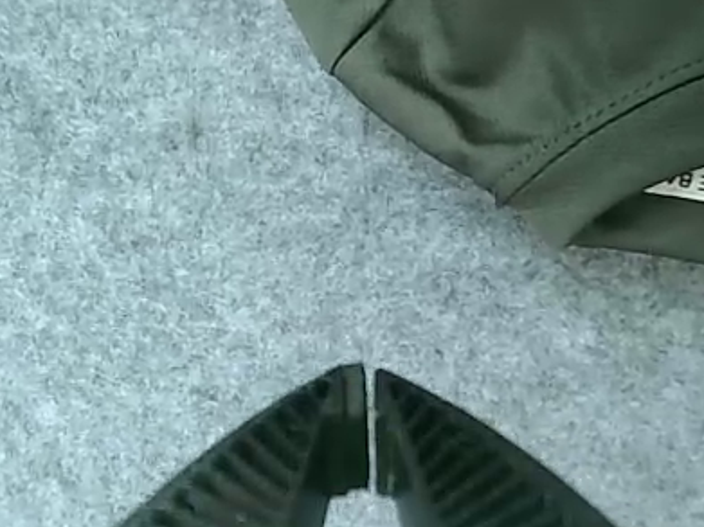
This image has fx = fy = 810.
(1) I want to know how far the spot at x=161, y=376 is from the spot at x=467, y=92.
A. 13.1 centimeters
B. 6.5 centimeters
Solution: A. 13.1 centimeters
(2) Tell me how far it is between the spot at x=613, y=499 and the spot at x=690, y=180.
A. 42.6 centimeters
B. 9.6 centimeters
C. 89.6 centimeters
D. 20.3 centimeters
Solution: B. 9.6 centimeters
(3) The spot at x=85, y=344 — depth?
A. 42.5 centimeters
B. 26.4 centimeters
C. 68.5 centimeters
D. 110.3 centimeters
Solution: B. 26.4 centimeters
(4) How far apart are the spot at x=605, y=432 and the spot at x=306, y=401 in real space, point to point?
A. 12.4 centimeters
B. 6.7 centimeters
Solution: A. 12.4 centimeters
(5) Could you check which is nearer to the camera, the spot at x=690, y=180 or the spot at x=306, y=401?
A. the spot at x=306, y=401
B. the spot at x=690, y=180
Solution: A. the spot at x=306, y=401
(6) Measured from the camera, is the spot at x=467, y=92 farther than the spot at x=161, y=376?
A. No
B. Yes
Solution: A. No
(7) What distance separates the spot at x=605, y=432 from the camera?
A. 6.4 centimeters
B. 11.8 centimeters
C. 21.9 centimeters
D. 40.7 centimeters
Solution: C. 21.9 centimeters
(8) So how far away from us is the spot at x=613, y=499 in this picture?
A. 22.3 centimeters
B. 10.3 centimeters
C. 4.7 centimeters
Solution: A. 22.3 centimeters
